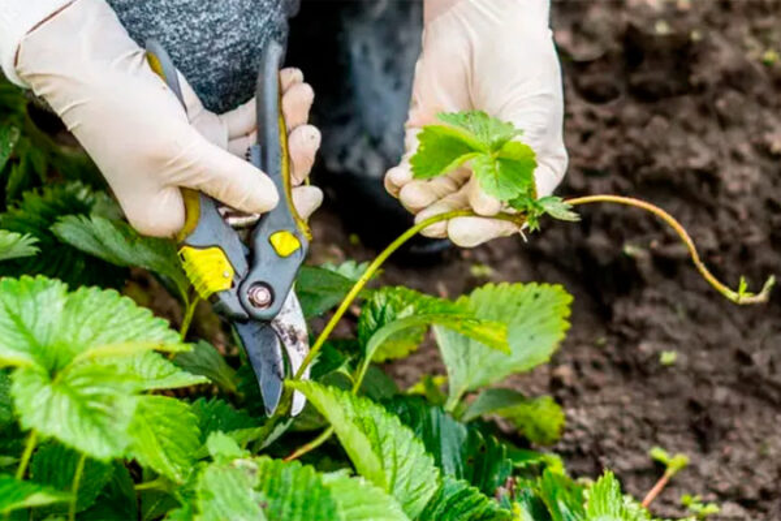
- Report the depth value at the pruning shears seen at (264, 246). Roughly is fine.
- roughly 36 inches
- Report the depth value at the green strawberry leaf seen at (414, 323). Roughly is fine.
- roughly 35 inches
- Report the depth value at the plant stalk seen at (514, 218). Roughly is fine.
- roughly 33 inches
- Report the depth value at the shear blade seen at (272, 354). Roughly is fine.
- roughly 35 inches
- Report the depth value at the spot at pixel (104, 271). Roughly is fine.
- roughly 40 inches
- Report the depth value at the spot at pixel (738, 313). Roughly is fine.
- roughly 46 inches
